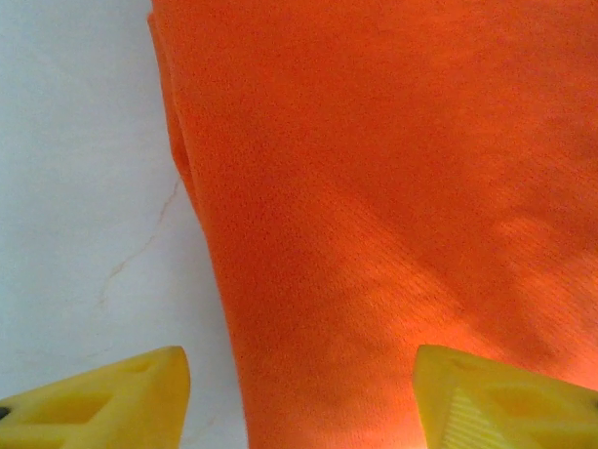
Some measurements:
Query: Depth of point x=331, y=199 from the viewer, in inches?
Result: Point x=331, y=199 sits about 4.7 inches away.
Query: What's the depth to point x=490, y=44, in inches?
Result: That's 5.5 inches.
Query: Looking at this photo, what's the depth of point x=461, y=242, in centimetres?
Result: The camera is 12.5 centimetres from point x=461, y=242.
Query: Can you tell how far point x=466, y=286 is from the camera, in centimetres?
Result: Depth: 12.3 centimetres.
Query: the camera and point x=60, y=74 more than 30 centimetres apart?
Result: Nope.
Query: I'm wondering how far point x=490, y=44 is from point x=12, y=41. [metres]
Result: Somewhere around 0.167 metres.
